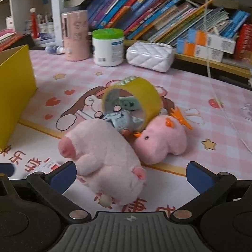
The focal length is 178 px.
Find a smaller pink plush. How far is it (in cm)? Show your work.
Pixel: (162, 141)
Opposite edges: (152, 120), (166, 156)
Size in pixels = √((166 − 152)² + (156 − 120)²) = 39 px
Actual size ≈ 5.3 cm
Distance = focal length × actual size / size in pixels = 178 × 5.3 / 39 = 24.2 cm
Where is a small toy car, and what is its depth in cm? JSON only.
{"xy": [121, 121], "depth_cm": 25.0}
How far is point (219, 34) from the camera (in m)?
0.46
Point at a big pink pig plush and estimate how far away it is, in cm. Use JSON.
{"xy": [103, 155], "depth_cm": 17.4}
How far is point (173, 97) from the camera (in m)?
0.38
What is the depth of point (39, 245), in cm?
3.7
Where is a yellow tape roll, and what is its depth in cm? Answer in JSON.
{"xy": [136, 96], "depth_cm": 23.5}
